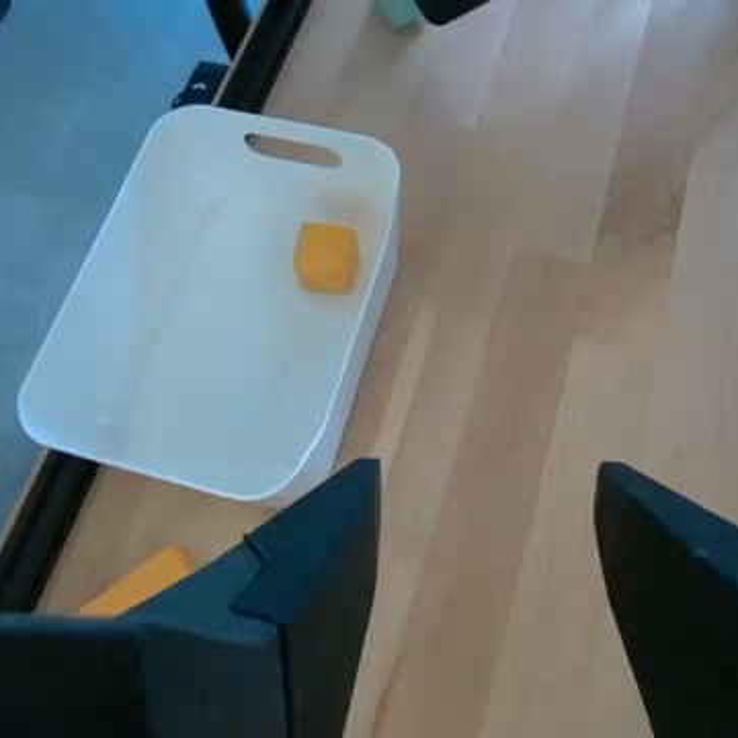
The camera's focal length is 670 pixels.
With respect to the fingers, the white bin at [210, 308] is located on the left.
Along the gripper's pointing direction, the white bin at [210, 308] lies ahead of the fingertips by 30.6 cm.
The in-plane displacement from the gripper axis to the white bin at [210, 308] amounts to 14.9 cm left and 4.6 cm down.
